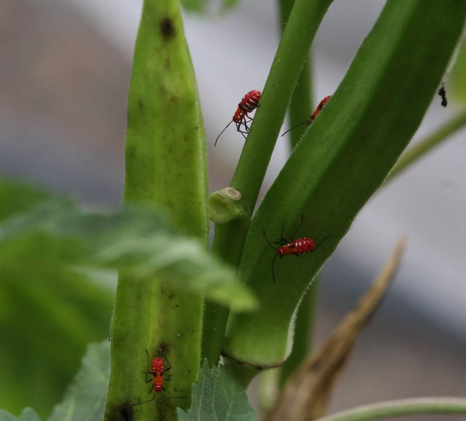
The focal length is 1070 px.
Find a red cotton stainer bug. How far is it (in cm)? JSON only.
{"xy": [293, 246], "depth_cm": 26.0}
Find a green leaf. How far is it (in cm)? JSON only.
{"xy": [218, 398], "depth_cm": 25.2}
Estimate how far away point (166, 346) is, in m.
0.252
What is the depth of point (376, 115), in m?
0.246
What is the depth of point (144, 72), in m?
0.246
